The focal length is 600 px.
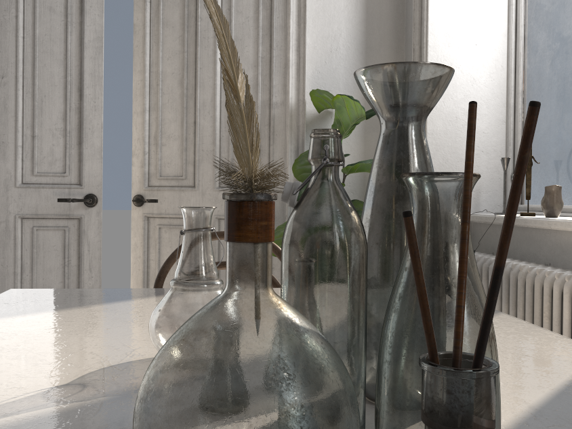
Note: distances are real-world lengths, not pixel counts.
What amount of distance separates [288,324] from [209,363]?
59mm

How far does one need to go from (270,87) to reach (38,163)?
143 cm

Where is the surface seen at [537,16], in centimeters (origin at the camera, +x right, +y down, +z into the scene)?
(131, -103, 315)

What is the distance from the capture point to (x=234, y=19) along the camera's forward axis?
3.67 meters

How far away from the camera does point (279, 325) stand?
389 millimetres

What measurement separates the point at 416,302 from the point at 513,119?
10.3ft

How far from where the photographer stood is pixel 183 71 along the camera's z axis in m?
3.77

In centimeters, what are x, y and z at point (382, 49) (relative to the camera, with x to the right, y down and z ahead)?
(58, -100, 364)

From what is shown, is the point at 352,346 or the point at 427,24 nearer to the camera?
the point at 352,346

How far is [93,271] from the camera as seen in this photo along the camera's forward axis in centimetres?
346

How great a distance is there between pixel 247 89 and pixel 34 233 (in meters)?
3.29

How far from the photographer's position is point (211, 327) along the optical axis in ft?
1.27

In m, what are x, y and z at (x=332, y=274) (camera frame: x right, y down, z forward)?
(0.04, 0.06, 0.56)

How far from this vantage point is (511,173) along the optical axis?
334cm

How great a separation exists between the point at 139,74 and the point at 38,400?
3.41 meters

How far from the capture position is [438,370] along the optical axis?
25 centimetres

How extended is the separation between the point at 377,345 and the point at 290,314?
0.30 metres

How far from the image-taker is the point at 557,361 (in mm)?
893

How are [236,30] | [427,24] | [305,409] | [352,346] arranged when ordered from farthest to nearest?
[236,30]
[427,24]
[352,346]
[305,409]

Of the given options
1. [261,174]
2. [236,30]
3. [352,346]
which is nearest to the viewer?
[261,174]

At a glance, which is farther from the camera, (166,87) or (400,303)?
(166,87)

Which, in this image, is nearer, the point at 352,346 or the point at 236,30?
the point at 352,346

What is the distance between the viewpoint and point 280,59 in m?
3.58
